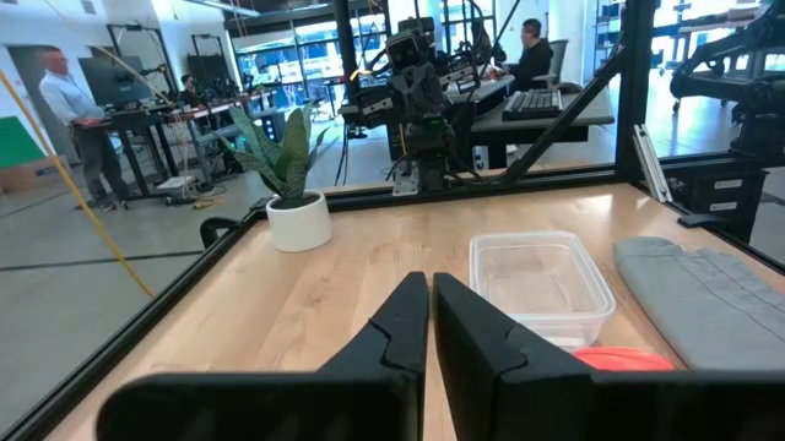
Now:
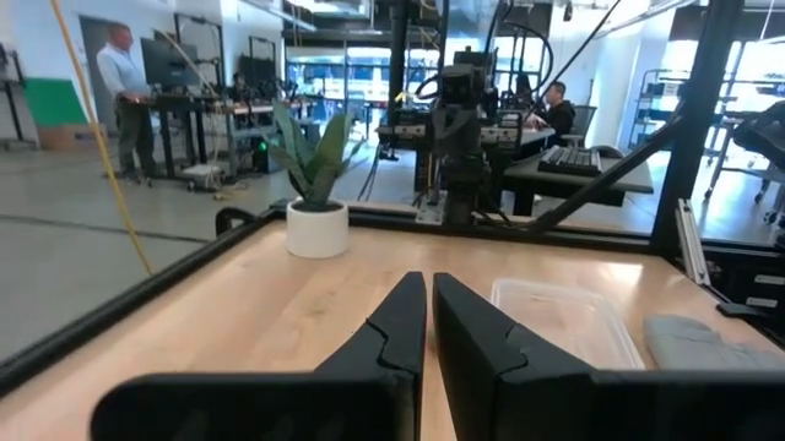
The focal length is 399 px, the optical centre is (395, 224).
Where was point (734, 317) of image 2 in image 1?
[694, 227]
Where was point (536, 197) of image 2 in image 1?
[508, 146]
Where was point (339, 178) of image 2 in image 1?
[312, 167]
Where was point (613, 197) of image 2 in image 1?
[577, 133]
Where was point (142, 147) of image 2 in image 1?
[109, 171]
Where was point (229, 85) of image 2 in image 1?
[183, 89]
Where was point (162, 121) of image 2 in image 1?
[123, 141]
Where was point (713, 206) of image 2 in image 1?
[682, 118]
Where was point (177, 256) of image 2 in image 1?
[172, 275]
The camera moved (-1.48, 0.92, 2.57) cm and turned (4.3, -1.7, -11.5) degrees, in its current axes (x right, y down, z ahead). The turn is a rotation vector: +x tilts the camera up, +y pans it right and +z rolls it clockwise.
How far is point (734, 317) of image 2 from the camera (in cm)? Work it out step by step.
In image 1: (694, 227)
Lens distortion: small
Corrected for the turn = (694, 227) rotated by (-4.3, 1.7, 11.5) degrees = (706, 320)
Parallax in x = 706 - 734 = -28 px
Pixels from centre = 706 - 395 = 311 px
Depth = (focal length * move right - pixels from centre * move ahead) / parallax = (399 * (-1.48) - 311 * 2.57) / (-28) = (-590.52 - 799.27) / (-28) = -1389.79 / (-28) = 49.6 cm
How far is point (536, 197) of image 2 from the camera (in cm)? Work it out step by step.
In image 1: (508, 146)
Lens distortion: small
Corrected for the turn = (508, 146) rotated by (-4.3, 1.7, 11.5) degrees = (530, 201)
Parallax in x = 530 - 536 = -6 px, too small to triangulate
Depth: about 104.8 cm
